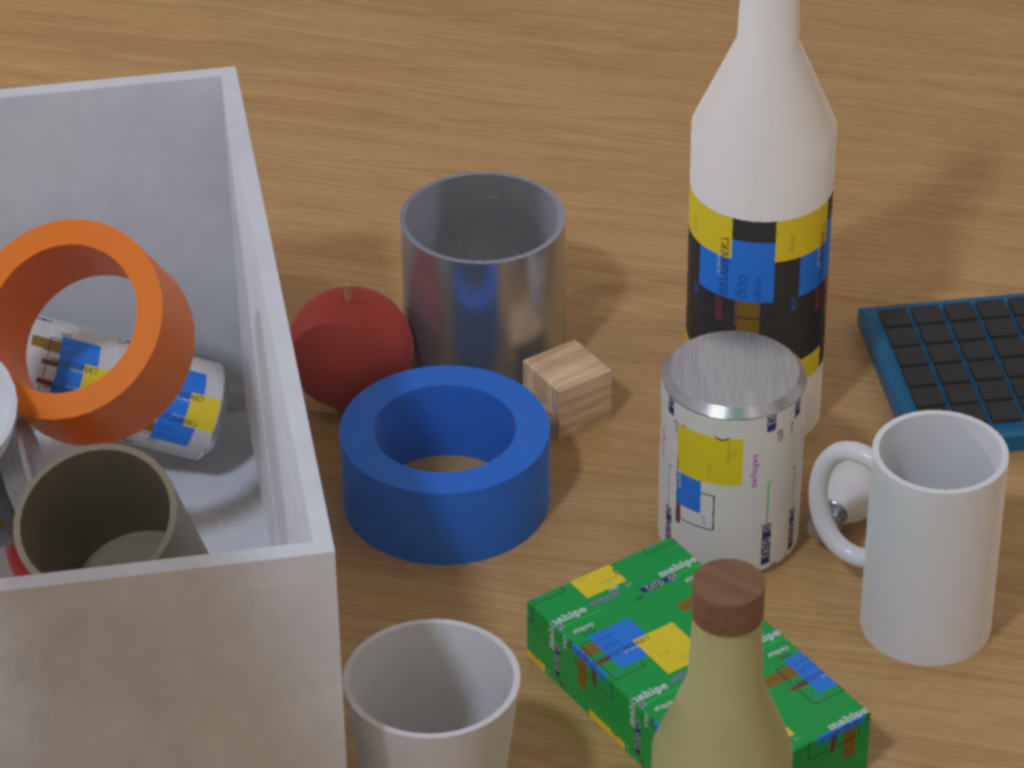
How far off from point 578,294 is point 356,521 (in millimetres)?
251

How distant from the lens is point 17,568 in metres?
1.59

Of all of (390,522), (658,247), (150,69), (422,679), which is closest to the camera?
(422,679)

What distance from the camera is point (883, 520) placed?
62.32 inches

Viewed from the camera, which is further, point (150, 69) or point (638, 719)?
point (150, 69)

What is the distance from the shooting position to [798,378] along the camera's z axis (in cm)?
163.1

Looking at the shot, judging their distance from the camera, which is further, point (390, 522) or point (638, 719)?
point (390, 522)

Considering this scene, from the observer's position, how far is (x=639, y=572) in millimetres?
1623

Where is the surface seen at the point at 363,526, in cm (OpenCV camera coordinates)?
(-7.8, 7.5, 169.7)

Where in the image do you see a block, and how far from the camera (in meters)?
(570, 388), 1.753 meters

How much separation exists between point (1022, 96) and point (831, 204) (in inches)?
15.66

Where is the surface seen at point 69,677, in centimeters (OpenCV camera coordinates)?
(-18.8, 12.5, 136.8)

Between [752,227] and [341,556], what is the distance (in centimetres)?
27.6

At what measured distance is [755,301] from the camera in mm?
1704

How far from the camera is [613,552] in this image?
169.3 cm

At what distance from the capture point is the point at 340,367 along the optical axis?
1.75 meters

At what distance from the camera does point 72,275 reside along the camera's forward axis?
5.279 feet

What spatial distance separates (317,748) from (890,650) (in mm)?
346
